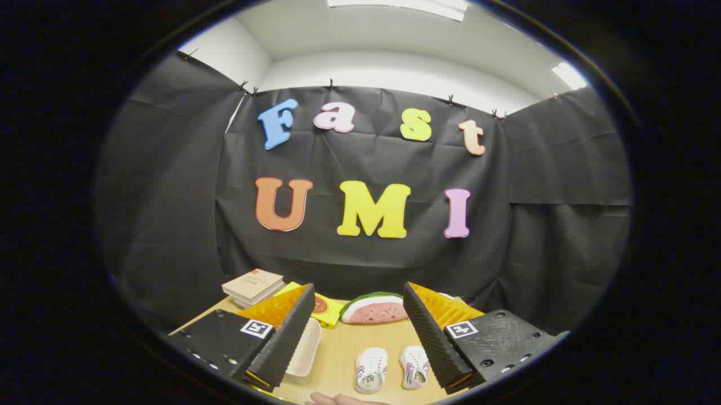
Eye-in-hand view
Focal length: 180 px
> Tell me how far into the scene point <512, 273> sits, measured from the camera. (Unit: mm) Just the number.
732
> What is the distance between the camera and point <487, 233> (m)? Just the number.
0.867
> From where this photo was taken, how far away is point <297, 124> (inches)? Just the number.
35.5
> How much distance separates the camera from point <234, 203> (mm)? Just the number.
820
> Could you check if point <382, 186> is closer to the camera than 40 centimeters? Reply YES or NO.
NO.
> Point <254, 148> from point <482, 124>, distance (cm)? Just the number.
147.8
